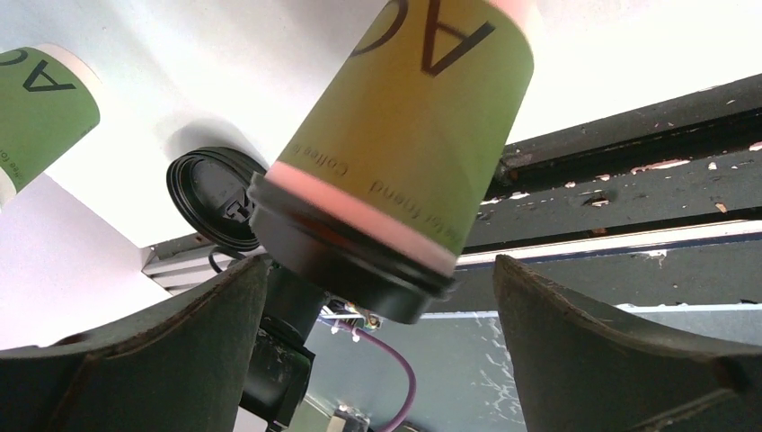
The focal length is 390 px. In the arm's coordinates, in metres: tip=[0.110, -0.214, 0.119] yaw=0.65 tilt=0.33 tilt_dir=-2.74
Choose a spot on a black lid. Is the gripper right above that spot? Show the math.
Black lid: pixel (210, 173)
Spot straight below the gripper: (439, 116)
Gap right in the image ≈ -0.174 m
Gap up in the image ≈ -0.076 m
Image right, in the arm's axes = (cos(yaw), sin(yaw)) = (cos(0.65), sin(0.65)) = (0.796, 0.605)
Image up, in the arm's axes = (-sin(yaw), cos(yaw)) = (-0.605, 0.796)
Move = gap right × image right + gap up × image up = -0.174 × (0.796, 0.605) + (-0.076) × (-0.605, 0.796) = (-0.093, -0.166) m
Goal = tip + move = (0.110, -0.214) + (-0.093, -0.166) = (0.017, -0.380) m
Distance to move = √((-0.093)² + (-0.166)²) = 0.190 m
Lined up (within 0.02 m)? 0.190 ≥ 0.02, so no
